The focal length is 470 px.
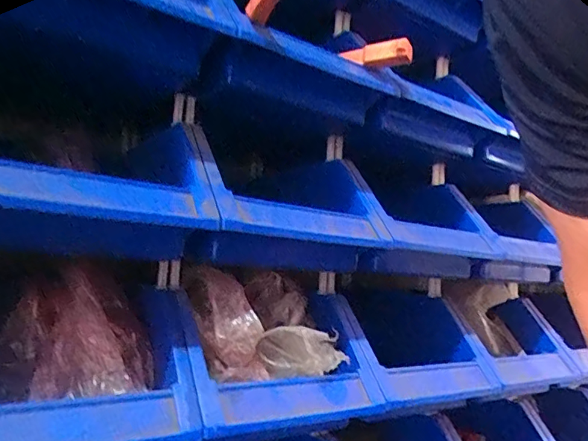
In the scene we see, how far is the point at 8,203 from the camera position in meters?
0.32

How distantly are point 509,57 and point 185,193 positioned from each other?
266 millimetres

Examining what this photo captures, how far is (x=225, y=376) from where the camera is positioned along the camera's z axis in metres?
0.45

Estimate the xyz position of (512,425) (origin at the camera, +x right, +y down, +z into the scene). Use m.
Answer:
(0.376, 0.353, 0.818)

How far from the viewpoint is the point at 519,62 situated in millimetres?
309

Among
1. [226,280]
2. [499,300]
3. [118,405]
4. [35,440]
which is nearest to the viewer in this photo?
[35,440]

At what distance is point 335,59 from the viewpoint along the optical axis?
1.784ft

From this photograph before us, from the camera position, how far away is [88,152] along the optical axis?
598 mm

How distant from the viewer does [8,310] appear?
17.23 inches

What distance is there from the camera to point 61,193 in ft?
1.14

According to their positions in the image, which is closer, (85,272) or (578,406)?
(85,272)

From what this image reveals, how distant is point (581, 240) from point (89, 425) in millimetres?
397

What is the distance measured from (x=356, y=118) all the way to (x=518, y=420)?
1.958 feet

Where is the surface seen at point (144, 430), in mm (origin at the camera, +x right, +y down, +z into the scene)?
(-114, 160, 361)

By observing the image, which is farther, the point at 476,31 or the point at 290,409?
the point at 476,31

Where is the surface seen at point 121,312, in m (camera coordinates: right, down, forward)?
(-0.164, 0.087, 0.451)

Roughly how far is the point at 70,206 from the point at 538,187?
35.2cm

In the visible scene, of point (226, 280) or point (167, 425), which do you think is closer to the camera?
point (167, 425)

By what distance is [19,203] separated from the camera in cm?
32.8

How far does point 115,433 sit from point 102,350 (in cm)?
7.9

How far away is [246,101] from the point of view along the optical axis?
603 mm

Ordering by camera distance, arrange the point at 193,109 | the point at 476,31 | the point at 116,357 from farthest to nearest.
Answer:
1. the point at 476,31
2. the point at 193,109
3. the point at 116,357

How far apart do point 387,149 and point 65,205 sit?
1.574 feet
